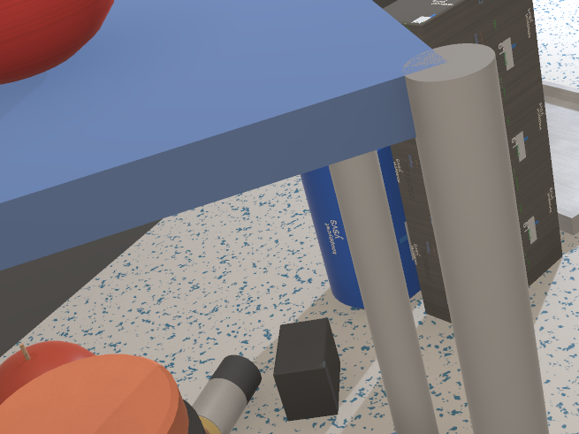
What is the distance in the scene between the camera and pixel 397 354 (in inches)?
16.83

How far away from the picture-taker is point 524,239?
1.795ft

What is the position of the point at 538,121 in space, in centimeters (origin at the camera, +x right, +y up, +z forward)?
(14.4, 5.5, 53.0)

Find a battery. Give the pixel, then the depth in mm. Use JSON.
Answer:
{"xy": [226, 397], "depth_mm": 507}

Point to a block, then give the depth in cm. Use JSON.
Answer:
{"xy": [308, 369], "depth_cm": 49.1}

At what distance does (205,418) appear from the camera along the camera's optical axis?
0.495 m

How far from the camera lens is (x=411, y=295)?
574 mm

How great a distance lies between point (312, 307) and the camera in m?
0.601

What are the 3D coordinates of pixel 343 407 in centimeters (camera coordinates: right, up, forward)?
(3.0, -10.6, 51.1)

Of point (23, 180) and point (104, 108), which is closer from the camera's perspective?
point (23, 180)

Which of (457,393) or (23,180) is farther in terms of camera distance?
(457,393)

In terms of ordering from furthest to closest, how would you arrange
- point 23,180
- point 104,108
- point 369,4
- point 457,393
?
point 457,393
point 369,4
point 104,108
point 23,180

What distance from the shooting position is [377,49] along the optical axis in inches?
9.00

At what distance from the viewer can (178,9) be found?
0.307 metres

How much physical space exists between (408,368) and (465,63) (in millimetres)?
249

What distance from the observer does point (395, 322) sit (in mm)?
419

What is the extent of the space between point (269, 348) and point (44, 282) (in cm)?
41.9

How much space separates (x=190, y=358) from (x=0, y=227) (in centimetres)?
39.0

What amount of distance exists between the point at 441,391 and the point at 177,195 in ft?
1.074
